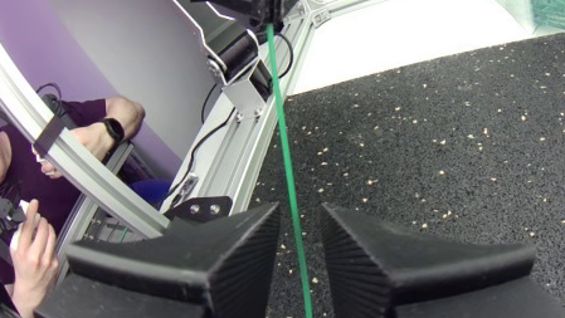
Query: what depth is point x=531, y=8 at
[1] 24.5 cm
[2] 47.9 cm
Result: [1]
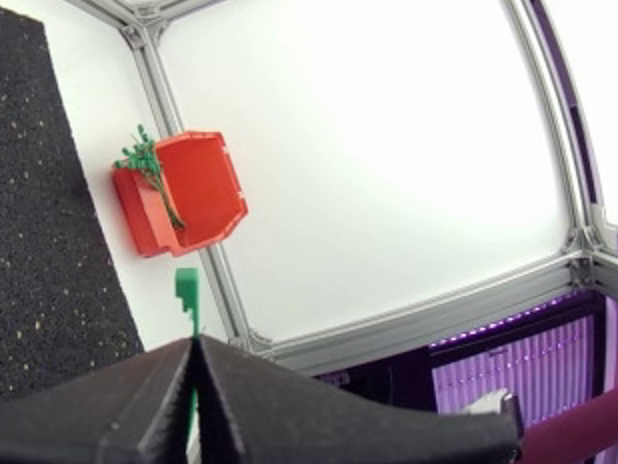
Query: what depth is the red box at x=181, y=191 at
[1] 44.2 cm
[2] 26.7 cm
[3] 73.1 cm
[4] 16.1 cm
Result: [3]
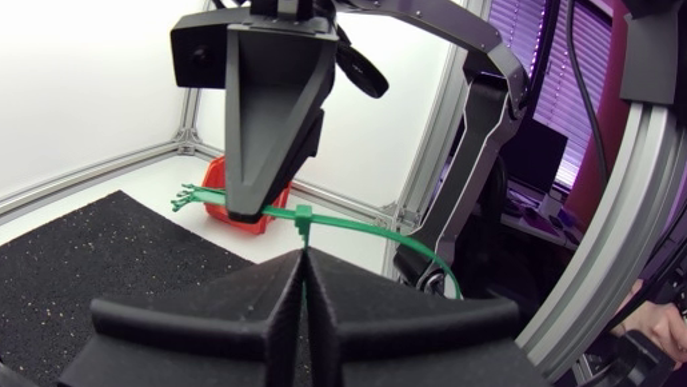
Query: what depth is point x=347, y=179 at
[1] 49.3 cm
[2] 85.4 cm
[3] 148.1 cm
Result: [2]
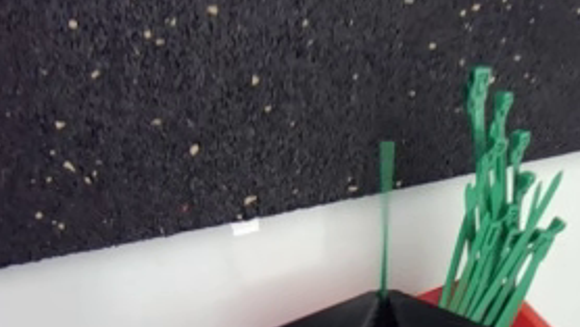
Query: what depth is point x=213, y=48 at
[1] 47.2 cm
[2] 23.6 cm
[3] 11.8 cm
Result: [2]
